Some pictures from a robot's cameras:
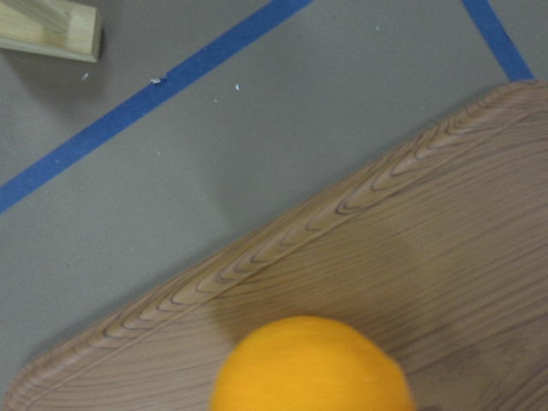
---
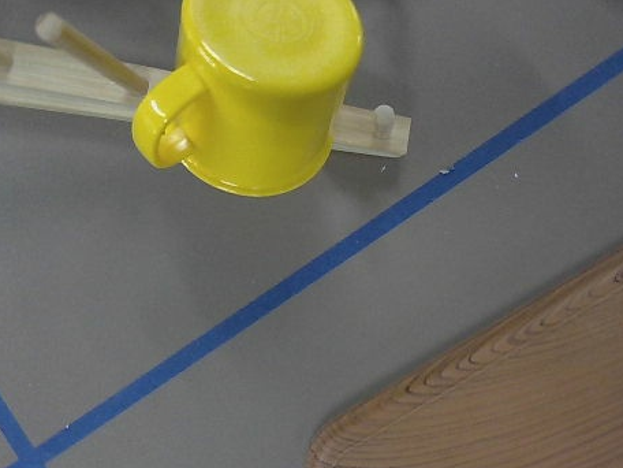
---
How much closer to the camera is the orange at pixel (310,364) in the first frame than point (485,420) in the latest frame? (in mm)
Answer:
171
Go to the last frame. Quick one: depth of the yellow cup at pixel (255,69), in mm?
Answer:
217
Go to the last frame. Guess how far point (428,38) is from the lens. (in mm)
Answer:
326
